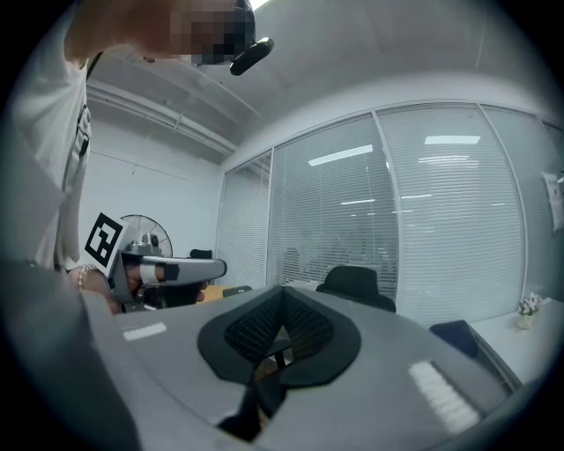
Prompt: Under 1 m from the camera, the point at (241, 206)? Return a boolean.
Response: False

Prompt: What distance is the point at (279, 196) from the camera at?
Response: About 1.30 m from the camera.

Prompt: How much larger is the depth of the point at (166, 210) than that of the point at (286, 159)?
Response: 0.25 m behind.

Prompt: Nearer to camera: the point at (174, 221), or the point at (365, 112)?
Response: The point at (365, 112) is nearer.

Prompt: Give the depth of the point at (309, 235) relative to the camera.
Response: 1.05 m.

